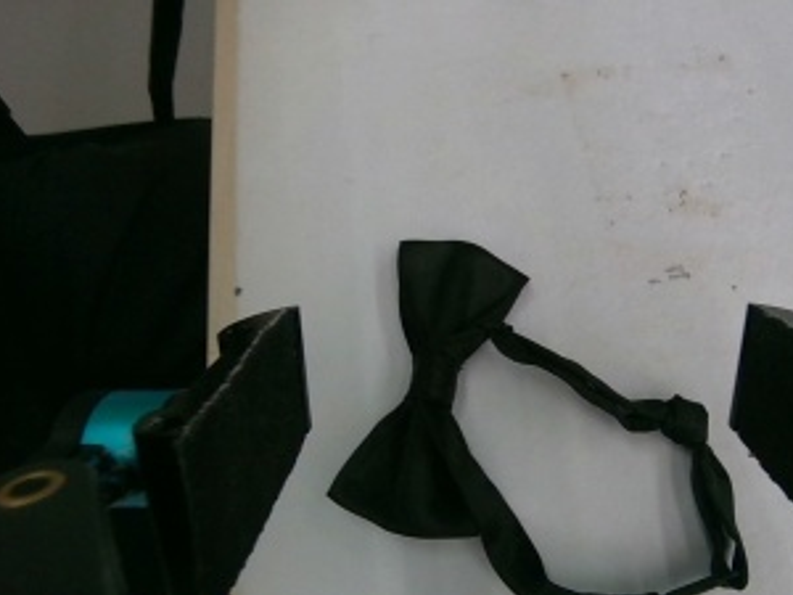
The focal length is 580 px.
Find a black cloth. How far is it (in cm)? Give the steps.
Pixel: (411, 482)
Edges: (413, 378), (742, 547)
Size in the image = √((742 - 413)² + (547 - 378)²) = 370 px
Real size ≈ 11.3 cm
Distance from the camera = focal length · real size / size in the image = 580 · 11.3 / 370 = 17.7 cm
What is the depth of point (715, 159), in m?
0.232
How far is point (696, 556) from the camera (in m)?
0.179
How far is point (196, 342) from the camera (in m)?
0.362
